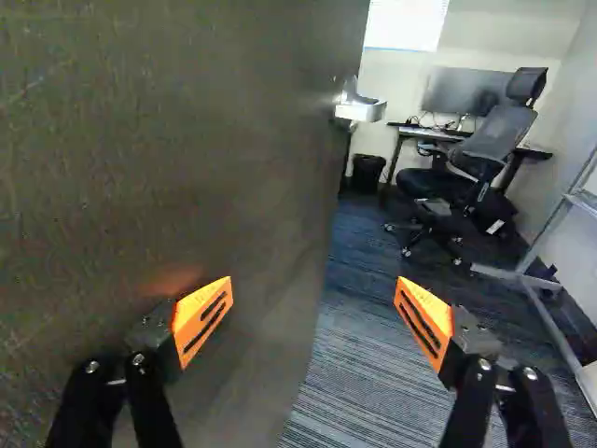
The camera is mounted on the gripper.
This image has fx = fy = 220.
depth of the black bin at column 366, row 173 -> 259.5 centimeters
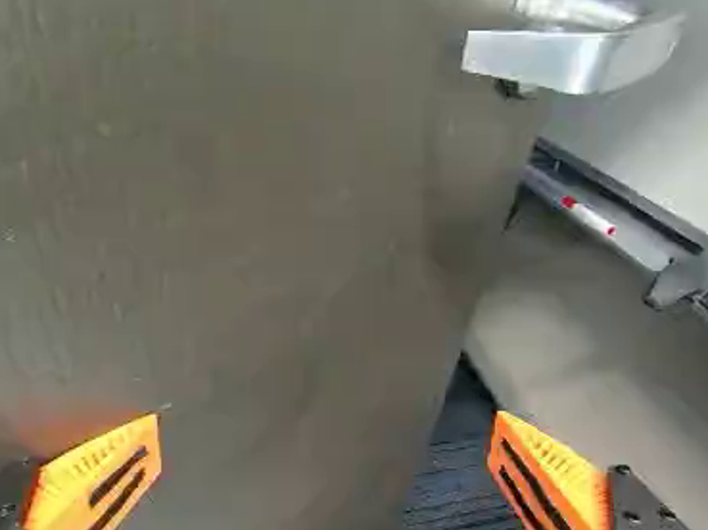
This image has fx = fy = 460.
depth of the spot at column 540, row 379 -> 125.9 centimeters
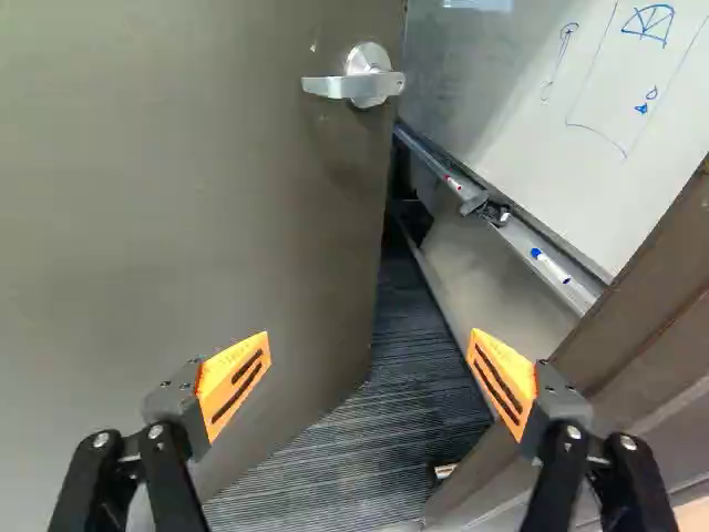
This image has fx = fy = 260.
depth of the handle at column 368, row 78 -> 36.9 centimeters
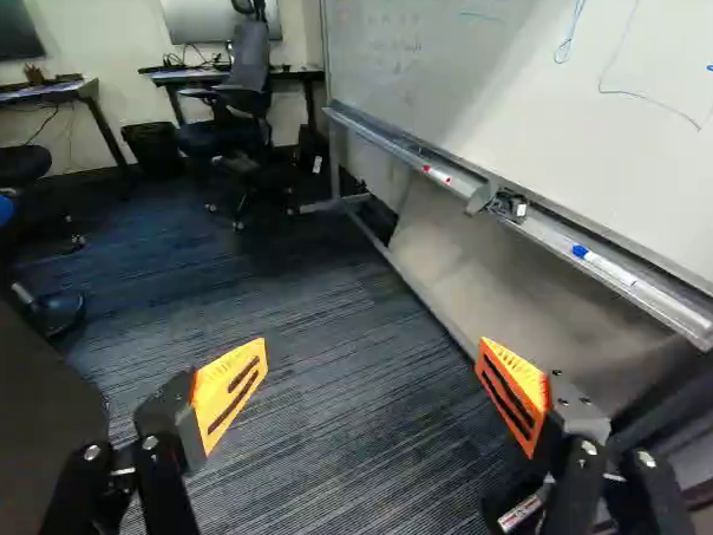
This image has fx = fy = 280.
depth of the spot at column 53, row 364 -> 78.2 centimeters
